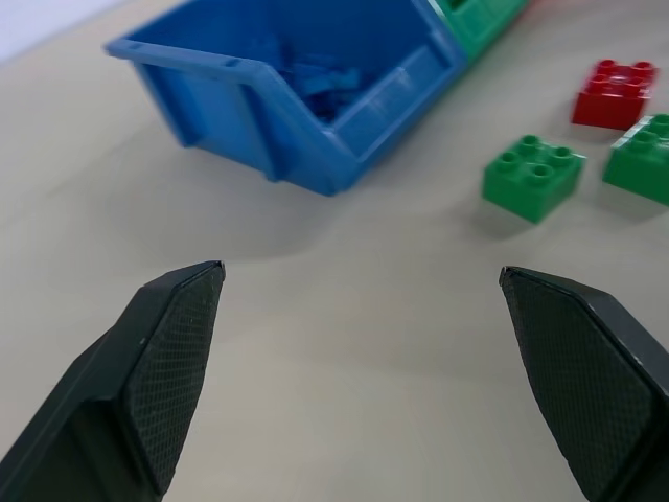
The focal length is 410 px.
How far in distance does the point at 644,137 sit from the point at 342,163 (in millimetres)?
138

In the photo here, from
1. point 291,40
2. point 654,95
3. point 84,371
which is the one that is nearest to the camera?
point 84,371

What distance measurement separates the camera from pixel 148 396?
0.205 ft

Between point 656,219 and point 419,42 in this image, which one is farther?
point 419,42

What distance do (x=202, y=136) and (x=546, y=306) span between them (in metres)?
0.25

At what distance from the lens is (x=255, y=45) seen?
285 millimetres

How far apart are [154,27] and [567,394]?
0.941 ft

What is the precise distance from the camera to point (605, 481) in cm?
6.5

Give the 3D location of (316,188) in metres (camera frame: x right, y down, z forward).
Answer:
(-0.010, -0.036, 0.235)

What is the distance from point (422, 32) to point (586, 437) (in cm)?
22.3

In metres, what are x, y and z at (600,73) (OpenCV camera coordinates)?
(0.147, -0.099, 0.224)

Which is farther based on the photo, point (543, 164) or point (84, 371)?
point (543, 164)

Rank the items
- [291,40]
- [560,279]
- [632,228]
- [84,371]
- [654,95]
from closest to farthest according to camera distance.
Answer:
[84,371] < [560,279] < [632,228] < [654,95] < [291,40]

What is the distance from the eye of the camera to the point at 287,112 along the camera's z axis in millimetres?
188

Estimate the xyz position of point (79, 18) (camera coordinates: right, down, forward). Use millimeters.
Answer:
(-354, -327, 567)

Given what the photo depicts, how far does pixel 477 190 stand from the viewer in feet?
0.70

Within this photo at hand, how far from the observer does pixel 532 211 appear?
0.619 feet

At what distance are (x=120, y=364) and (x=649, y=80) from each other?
27.2 centimetres

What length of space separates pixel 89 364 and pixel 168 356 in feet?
0.04

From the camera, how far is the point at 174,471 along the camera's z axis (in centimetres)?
7.1

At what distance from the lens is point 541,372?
0.08m

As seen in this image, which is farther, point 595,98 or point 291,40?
point 291,40

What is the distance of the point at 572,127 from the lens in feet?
0.75
